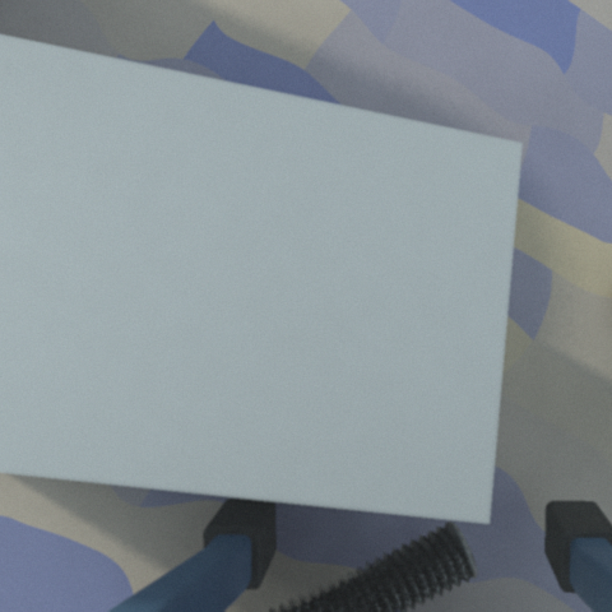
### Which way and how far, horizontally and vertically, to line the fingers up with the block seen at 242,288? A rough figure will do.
2cm to the left and 5cm up.

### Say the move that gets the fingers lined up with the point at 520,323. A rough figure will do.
Roughly 3cm to the right and 4cm up.

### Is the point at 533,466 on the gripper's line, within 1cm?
No.

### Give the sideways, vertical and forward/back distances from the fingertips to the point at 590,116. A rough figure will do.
It's 5cm to the right, 9cm up and 5cm forward.

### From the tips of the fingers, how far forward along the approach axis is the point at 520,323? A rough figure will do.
Around 3cm to go.

